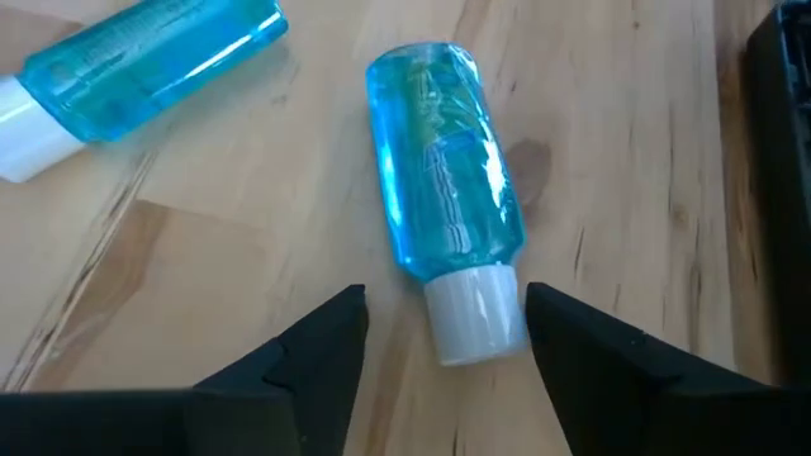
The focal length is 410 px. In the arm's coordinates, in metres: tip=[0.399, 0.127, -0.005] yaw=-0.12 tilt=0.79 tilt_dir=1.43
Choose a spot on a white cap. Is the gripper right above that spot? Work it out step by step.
White cap: at (474, 309)
Where the gripper would land: (452, 296)
Offset right in the picture: about 0.004 m
Offset up in the picture: about -0.007 m
Picture right, in the arm's axes = (cos(yaw), sin(yaw)) = (cos(-0.12), sin(-0.12)) = (0.993, -0.120)
Picture up, in the arm's axes = (-sin(yaw), cos(yaw)) = (0.120, 0.993)
Move = offset right * picture right + offset up * picture up = 0.004 * (0.993, -0.120) + (-0.007) * (0.120, 0.993) = (0.003, -0.007) m
Goal = tip + move = (0.399, 0.127) + (0.003, -0.007) = (0.402, 0.120) m
Distance to move = sqrt(0.003^2 + (-0.007)^2) = 0.008 m
Lined up (within 0.02 m)? 0.008 < 0.02, so yes
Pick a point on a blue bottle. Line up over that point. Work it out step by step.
Blue bottle: at (449, 194)
Where the gripper would land: (452, 296)
Offset right in the picture: about -0.002 m
Offset up in the picture: about 0.021 m
Picture right, in the arm's axes = (cos(yaw), sin(yaw)) = (cos(-0.12), sin(-0.12)) = (0.993, -0.120)
Picture up, in the arm's axes = (-sin(yaw), cos(yaw)) = (0.120, 0.993)
Move = offset right * picture right + offset up * picture up = -0.002 * (0.993, -0.120) + 0.021 * (0.120, 0.993) = (0.001, 0.021) m
Goal = tip + move = (0.399, 0.127) + (0.001, 0.021) = (0.400, 0.148) m
Distance to move = sqrt(0.001^2 + 0.021^2) = 0.021 m
Lined up already (within 0.02 m)? 0.021 >= 0.02, so no
